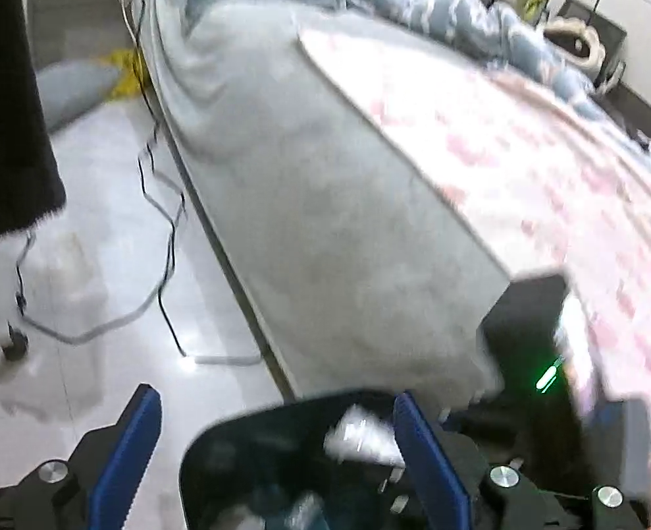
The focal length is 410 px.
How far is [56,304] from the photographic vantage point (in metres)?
0.592

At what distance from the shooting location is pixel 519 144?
18.89 inches

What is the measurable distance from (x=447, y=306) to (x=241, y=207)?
1.242ft

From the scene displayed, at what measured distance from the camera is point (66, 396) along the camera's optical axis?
49.6 centimetres

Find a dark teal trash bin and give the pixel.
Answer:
(207, 484)

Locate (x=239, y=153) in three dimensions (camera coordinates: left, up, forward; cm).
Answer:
(12.5, 16.9, 58.4)

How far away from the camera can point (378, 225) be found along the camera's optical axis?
370mm

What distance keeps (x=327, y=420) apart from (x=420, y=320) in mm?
116

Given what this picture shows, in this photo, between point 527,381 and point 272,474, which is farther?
point 272,474

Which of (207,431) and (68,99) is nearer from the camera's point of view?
(207,431)

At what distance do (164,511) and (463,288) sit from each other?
47.2 centimetres

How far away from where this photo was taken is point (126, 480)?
0.075 metres

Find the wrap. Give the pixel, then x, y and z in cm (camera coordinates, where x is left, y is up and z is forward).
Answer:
[358,435], at (-2.3, -10.8, 24.2)

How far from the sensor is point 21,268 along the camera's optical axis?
611 mm

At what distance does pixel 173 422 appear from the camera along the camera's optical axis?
1.757 ft

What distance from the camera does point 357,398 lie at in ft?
1.106

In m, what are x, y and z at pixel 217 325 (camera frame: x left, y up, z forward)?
(0.185, -0.104, 0.676)

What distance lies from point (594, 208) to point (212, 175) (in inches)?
23.56

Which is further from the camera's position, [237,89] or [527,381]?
[237,89]
